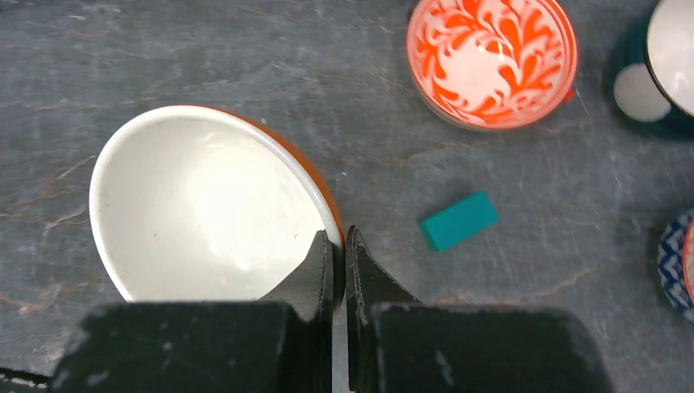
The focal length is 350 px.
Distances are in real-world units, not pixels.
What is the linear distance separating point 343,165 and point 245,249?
124 mm

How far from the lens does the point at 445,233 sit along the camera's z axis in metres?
0.252

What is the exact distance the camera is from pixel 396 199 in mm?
280

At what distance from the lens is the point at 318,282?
90mm

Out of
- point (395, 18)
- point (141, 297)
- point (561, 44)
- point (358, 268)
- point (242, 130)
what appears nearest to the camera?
point (358, 268)

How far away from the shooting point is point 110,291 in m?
0.271

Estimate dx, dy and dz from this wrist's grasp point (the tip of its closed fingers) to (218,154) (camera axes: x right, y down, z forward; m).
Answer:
(-0.057, -0.037, 0.014)

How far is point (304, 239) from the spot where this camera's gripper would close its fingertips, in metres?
0.029

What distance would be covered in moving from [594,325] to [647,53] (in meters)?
0.196

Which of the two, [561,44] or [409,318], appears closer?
[409,318]

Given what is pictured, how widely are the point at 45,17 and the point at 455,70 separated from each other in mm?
350

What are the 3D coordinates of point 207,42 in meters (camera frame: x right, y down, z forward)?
(-0.117, -0.132, 0.299)

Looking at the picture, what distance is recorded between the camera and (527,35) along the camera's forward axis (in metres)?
0.261

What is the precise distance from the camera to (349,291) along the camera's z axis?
8.7cm

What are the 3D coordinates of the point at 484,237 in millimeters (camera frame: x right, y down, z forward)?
(109, 31, 276)

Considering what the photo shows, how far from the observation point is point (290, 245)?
0.577 feet

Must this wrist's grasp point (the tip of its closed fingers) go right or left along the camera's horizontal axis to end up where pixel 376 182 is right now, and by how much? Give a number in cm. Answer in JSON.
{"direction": "right", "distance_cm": 2.6}

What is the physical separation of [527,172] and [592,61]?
0.372 feet

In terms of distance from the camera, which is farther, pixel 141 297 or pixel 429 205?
pixel 429 205

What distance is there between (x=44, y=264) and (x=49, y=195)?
0.181ft

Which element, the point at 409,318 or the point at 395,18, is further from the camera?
the point at 395,18

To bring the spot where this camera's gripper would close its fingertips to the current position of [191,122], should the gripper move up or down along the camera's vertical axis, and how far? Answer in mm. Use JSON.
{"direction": "up", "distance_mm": 46}

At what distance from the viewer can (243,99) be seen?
11.50 inches

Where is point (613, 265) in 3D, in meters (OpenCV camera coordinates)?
(0.209, 0.053, 0.273)

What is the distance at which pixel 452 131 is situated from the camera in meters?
0.288

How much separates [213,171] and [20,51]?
0.896ft

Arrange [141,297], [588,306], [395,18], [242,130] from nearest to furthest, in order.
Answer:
[242,130] < [141,297] < [588,306] < [395,18]
